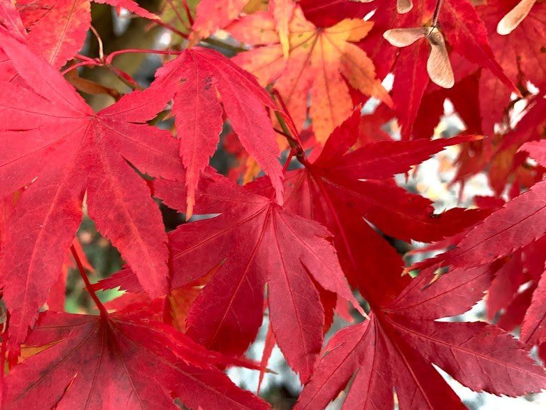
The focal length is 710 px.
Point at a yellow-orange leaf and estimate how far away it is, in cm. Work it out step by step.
Location: (311, 66)
Edges: (230, 26), (390, 104)
Size in pixels = √((390 − 230)² + (104 − 26)²) = 178 px
Real size ≈ 5.9 cm
Depth = focal length × real size ÷ size in pixels = 710 × 5.9 ÷ 178 = 23.5 cm
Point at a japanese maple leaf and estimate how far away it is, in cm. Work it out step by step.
Location: (369, 205)
Edges: (327, 142), (406, 282)
Size in pixels = √((406 − 327)² + (282 − 142)²) = 161 px
Real size ≈ 4.7 cm
Depth = focal length × real size ÷ size in pixels = 710 × 4.7 ÷ 161 = 20.7 cm
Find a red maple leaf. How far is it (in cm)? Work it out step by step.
Location: (248, 270)
Edges: (156, 191), (323, 329)
Size in pixels = √((323 − 156)² + (329 − 191)²) = 217 px
Real size ≈ 5.9 cm
Depth = focal length × real size ÷ size in pixels = 710 × 5.9 ÷ 217 = 19.3 cm
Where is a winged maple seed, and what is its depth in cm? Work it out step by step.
Location: (435, 56)
Edges: (395, 28), (455, 79)
Size in pixels = √((455 − 395)² + (79 − 28)²) = 79 px
Real size ≈ 2.1 cm
Depth = focal length × real size ÷ size in pixels = 710 × 2.1 ÷ 79 = 18.9 cm
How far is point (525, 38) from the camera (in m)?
0.233
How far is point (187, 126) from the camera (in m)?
0.174
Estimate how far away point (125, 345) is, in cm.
19.2
